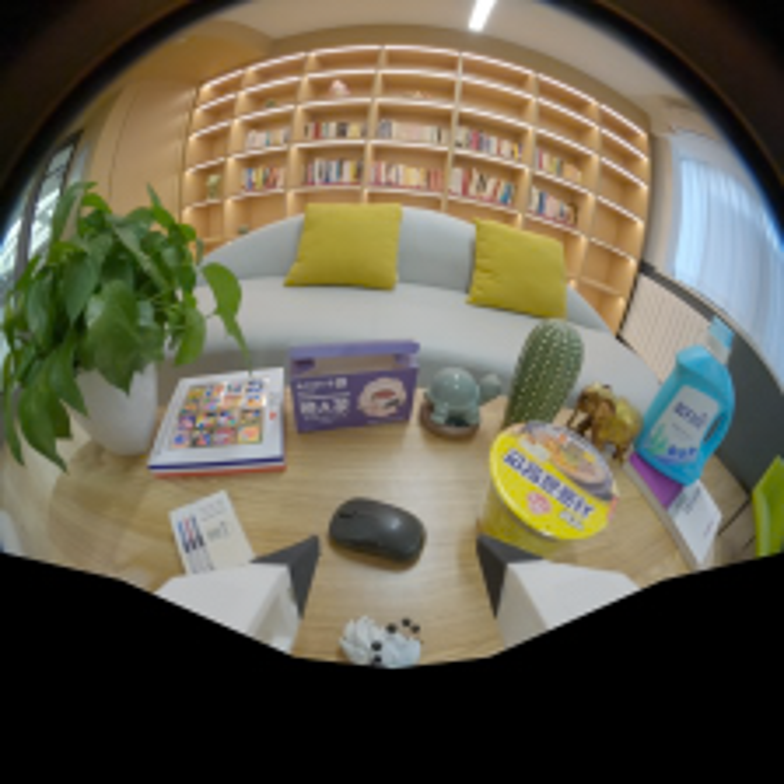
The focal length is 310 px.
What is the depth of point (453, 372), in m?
0.397
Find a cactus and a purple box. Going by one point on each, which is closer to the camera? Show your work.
Cactus: at (544, 372), depth ≈ 33.8 cm
Purple box: at (351, 386), depth ≈ 37.4 cm
Comparison: 33.8 < 37.4
Closer: cactus
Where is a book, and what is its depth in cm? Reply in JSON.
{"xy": [222, 421], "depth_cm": 36.1}
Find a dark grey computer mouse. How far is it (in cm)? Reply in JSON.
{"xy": [376, 530], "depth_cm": 26.0}
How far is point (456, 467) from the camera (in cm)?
37.3
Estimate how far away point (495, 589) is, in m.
0.098
